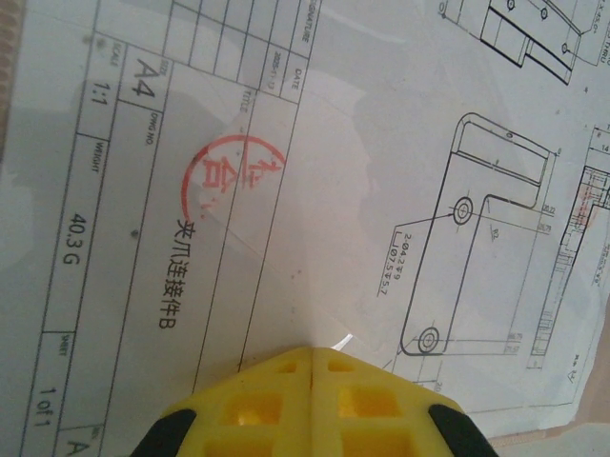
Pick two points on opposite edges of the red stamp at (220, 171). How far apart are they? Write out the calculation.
Physical span ≈ 2.1 cm
Edges: (181, 197), (267, 142)
Span in the image = √((267 - 181)² + (197 - 142)²) = 102 px
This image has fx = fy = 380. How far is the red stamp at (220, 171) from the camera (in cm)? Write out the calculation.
Depth = focal length · physical span / span in the image = 380 · 2.1 / 102 = 7.8 cm
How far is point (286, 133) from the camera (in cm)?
8.1
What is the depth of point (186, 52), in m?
0.069
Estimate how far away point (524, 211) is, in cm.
12.5
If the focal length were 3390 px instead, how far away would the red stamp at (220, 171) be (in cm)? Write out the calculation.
Depth = focal length · physical span / span in the image = 3390 · 2.1 / 102 = 69.8 cm
